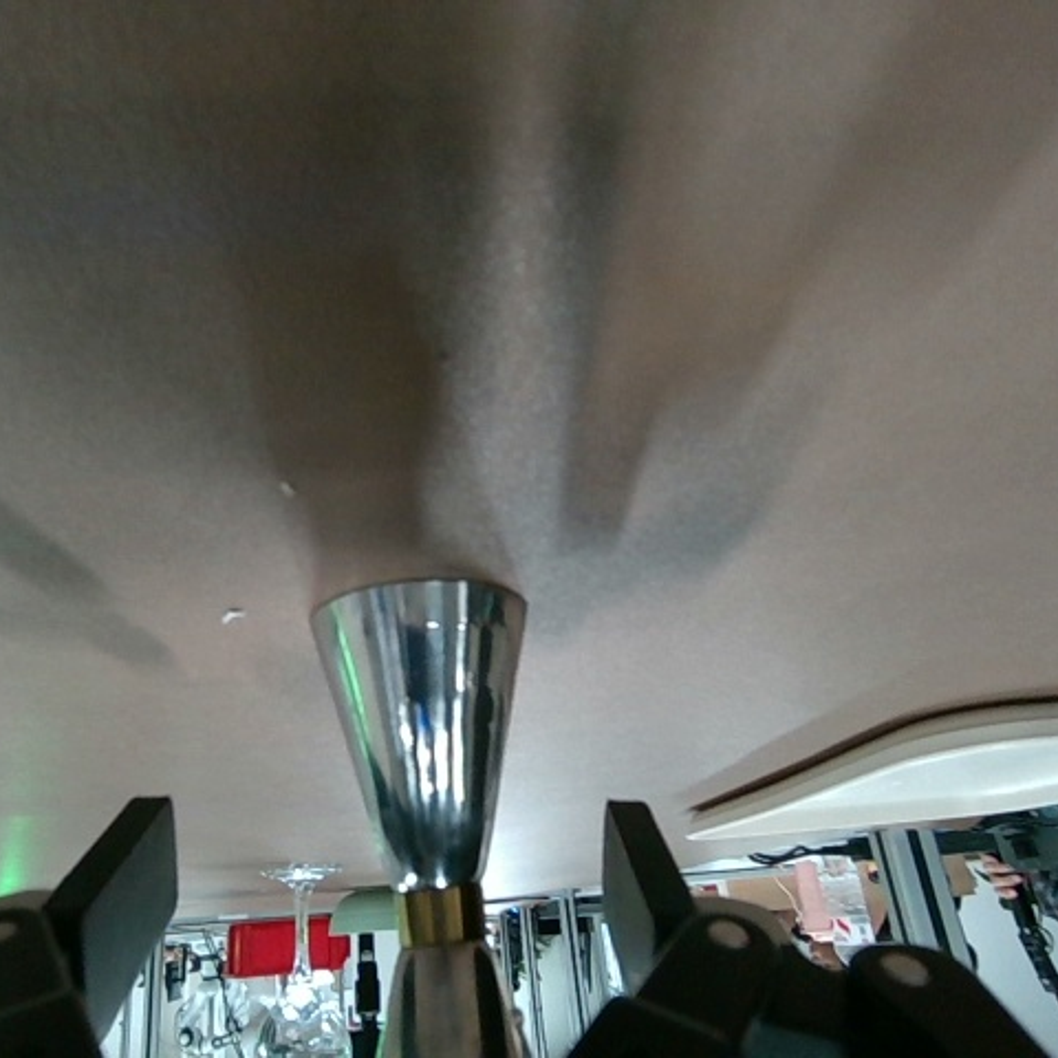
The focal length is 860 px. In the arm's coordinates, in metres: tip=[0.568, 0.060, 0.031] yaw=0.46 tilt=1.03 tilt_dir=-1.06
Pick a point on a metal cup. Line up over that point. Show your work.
Metal cup: pixel (422, 706)
Where the gripper would land: (374, 658)
Offset right in the image ≈ 0.009 m
Offset up in the image ≈ 0.034 m, after correcting for the viewing angle (in raw pixels, the point is below the landing spot)
Image right, in the arm's axes = (cos(yaw), sin(yaw)) = (cos(0.46), sin(0.46)) = (0.896, 0.444)
Image up, in the arm's axes = (-sin(yaw), cos(yaw)) = (-0.444, 0.896)
Move = offset right × image right + offset up × image up = 0.009 × (0.896, 0.444) + 0.034 × (-0.444, 0.896) = (-0.007, 0.034) m
Goal = tip + move = (0.568, 0.060) + (-0.007, 0.034) = (0.561, 0.094) m
Length of the move = √((-0.007)² + 0.034²) = 0.035 m
Lined up before moving (within 0.02 m)? 0.035 ≥ 0.02, so no
